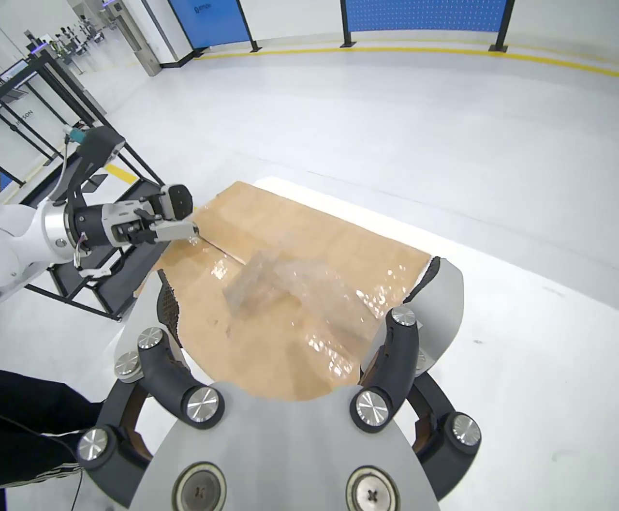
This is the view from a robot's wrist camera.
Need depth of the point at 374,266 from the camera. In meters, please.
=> In camera coordinates, the point at 374,266 has a depth of 0.26 m.
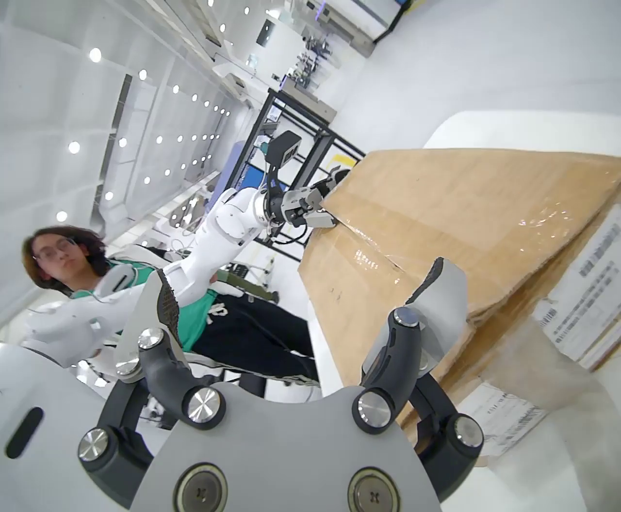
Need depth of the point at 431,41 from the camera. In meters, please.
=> In camera coordinates, the point at 431,41 has a depth of 1.99 m.
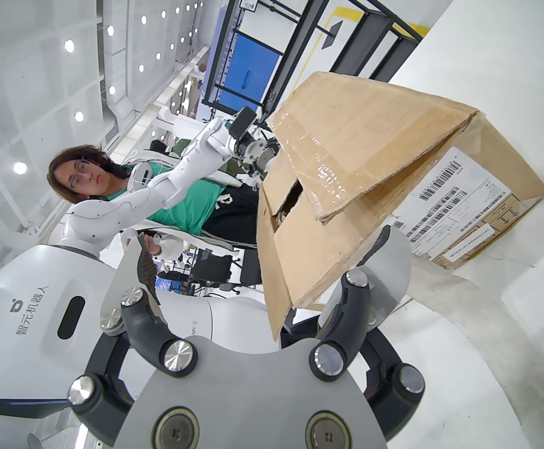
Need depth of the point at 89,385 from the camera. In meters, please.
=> In camera coordinates, the point at 89,385 has a depth of 0.06 m.
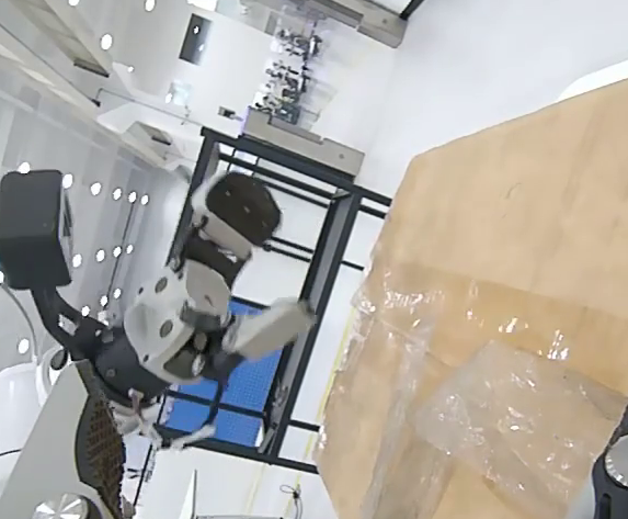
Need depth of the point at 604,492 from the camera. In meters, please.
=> In camera coordinates, the point at 604,492 has a depth of 0.07 m.
